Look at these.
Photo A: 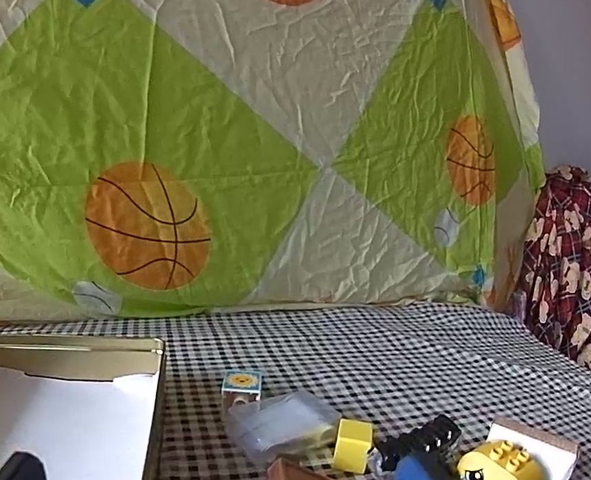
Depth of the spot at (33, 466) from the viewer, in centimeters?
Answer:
I'd say 7.7 cm.
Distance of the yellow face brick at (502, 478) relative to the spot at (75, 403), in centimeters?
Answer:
Roughly 33.9 cm.
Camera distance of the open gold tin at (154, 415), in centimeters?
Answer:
I'd estimate 23.3 cm.
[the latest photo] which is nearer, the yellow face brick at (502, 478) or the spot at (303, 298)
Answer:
Looks like the yellow face brick at (502, 478).
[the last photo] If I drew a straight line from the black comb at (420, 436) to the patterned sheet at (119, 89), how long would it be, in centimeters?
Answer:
Somewhere around 46.4 cm.
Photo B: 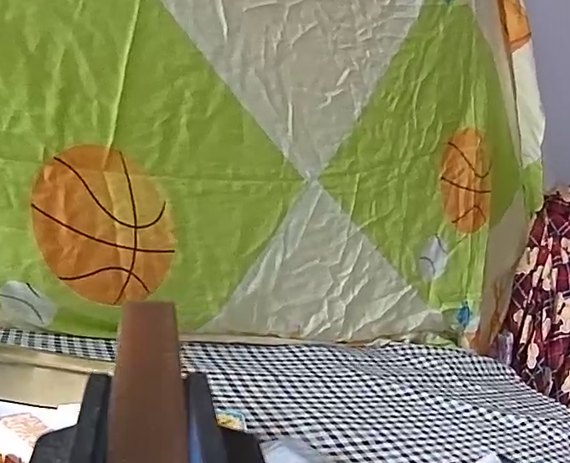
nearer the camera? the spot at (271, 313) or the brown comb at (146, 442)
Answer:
The brown comb at (146, 442) is the nearer one.
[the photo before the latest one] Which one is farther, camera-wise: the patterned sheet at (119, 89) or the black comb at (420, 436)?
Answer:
I'd go with the patterned sheet.
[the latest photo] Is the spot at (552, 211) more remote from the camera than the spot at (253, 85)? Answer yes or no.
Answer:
Yes.
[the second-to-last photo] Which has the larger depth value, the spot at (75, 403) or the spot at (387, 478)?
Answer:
The spot at (75, 403) is further.
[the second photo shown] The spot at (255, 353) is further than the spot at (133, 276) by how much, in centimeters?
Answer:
by 9.1 cm
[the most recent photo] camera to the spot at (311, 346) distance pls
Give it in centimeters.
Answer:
64.6 cm, roughly.
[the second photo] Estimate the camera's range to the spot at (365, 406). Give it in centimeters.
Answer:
The camera is 50.0 cm from the spot at (365, 406).
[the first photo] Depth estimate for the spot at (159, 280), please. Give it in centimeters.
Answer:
I'd estimate 50.2 cm.
